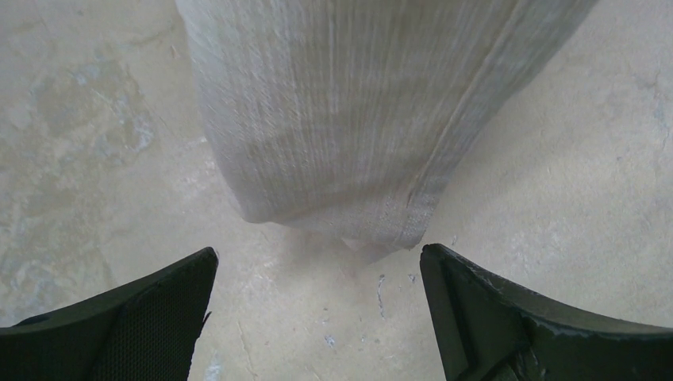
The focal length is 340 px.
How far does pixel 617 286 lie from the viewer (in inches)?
8.64

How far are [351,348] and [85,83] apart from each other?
10.27 inches

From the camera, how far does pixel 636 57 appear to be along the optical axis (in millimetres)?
215

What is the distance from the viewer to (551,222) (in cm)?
22.1

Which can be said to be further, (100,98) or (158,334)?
(100,98)

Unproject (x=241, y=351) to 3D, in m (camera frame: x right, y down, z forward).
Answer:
(-0.069, 0.109, 0.235)

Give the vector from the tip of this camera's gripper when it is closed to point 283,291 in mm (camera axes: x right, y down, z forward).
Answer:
(-32, 42, 84)

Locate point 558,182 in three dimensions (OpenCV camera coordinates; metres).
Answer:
(0.141, -0.007, 0.220)

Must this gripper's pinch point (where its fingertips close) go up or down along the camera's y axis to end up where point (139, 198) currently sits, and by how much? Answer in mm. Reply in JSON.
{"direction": "up", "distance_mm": 21}

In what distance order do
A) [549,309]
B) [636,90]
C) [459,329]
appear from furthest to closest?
[636,90] → [459,329] → [549,309]

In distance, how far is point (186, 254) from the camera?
0.235 metres

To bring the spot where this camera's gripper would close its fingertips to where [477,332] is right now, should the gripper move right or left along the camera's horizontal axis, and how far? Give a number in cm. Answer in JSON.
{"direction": "right", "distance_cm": 4.9}

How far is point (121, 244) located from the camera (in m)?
0.238

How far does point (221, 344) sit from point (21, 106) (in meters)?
0.220

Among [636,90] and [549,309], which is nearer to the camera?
[549,309]

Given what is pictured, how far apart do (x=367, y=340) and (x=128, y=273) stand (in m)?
0.173

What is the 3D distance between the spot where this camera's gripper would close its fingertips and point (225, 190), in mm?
114

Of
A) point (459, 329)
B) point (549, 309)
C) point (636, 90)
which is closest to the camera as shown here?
point (549, 309)

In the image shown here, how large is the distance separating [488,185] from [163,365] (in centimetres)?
20.1

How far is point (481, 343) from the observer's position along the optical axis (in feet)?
0.330

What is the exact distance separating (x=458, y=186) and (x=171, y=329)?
0.181 metres

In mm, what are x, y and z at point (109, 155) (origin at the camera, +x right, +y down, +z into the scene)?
(-162, -27, 237)

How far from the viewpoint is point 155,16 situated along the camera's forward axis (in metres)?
0.233

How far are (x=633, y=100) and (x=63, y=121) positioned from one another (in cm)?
38.5

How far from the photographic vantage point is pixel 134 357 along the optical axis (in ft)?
0.291

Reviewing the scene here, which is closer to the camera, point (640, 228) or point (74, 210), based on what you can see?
point (640, 228)

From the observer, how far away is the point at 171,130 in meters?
0.234
